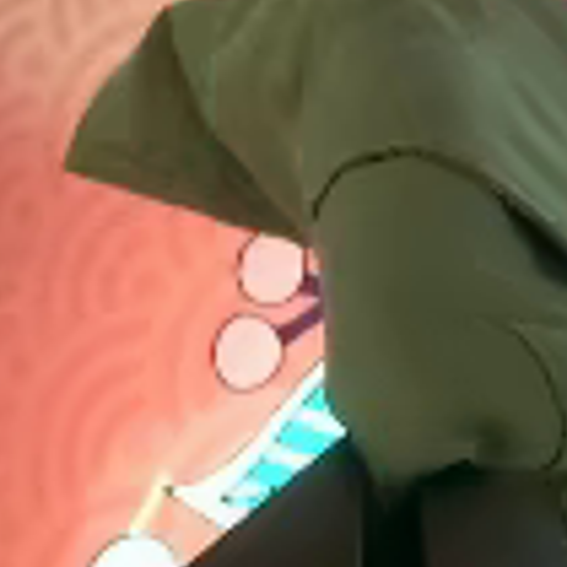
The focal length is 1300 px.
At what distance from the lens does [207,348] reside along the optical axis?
551 mm

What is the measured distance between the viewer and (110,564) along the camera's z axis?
21.68 inches

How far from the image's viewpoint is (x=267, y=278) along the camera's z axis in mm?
546

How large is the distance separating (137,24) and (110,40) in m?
0.01

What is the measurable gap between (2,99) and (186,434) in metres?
0.19

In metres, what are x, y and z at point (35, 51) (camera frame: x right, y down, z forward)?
(-0.118, -0.110, 0.620)

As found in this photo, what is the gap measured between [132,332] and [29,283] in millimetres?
60

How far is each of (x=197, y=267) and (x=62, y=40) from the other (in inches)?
5.44

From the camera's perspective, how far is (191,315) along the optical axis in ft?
1.83

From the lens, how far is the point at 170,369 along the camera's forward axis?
1.827 ft

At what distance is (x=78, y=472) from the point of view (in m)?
0.56

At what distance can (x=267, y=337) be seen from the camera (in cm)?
54.1

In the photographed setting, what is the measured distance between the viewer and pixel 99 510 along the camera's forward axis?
1.828 feet

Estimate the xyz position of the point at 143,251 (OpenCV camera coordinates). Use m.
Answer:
(-0.061, -0.014, 0.573)

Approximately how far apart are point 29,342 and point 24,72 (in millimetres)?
131

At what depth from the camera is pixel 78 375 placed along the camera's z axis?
0.57 meters

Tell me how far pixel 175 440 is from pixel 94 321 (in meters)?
0.07

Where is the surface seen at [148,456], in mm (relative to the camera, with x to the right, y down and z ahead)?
(-57, 73, 553)
